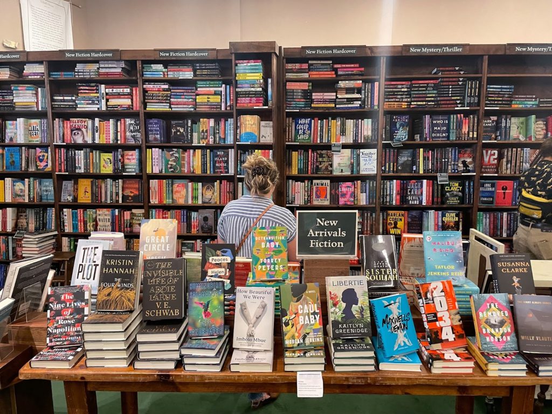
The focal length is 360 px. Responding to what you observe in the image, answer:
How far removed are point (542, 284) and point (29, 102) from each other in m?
4.69

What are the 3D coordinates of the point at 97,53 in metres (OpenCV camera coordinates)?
(-1.80, -1.55, 3.61)

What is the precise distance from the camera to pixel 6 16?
12.0ft

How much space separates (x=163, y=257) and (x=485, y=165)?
3.41 m

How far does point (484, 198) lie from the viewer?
12.1 ft

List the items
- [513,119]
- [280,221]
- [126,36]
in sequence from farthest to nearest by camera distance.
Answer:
[126,36] > [513,119] > [280,221]

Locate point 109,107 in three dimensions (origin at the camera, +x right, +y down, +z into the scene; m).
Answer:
(-1.75, -1.05, 3.76)

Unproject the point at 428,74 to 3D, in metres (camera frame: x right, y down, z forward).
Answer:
(1.54, -1.33, 3.60)

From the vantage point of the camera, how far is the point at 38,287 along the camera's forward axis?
1.69 m

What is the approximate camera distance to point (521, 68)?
3.70m

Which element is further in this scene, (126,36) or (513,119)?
(126,36)

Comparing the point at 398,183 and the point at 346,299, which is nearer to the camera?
the point at 346,299

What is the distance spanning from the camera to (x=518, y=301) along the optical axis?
136 centimetres

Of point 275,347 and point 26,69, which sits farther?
point 26,69

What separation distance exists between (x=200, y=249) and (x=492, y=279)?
293 cm

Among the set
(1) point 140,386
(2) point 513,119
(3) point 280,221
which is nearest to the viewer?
(1) point 140,386

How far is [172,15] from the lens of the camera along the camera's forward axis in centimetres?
421

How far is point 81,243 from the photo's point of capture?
5.50 feet

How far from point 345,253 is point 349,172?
230 centimetres

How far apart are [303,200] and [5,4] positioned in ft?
12.0

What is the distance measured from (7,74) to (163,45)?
165 centimetres

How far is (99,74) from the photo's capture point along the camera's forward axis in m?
3.68

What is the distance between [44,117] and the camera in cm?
409
